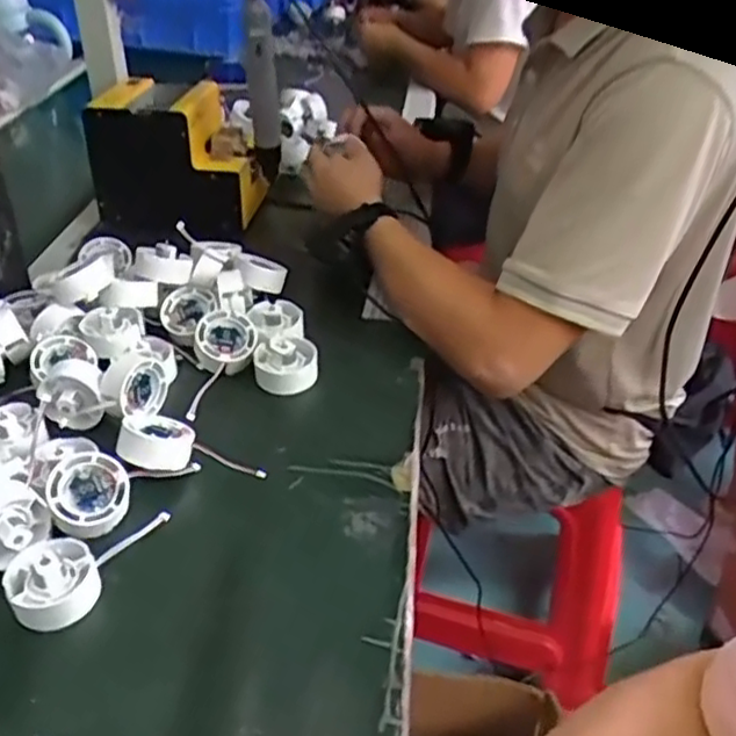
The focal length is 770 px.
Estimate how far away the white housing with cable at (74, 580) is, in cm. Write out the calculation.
Edges: (13, 559), (169, 520)
True span ≈ 10.5 cm
Apparent span = √((169 − 13)² + (559 − 520)²) = 161 px
Depth = focal length × true span ÷ apparent span = 770 × 10.5 ÷ 161 = 50.2 cm
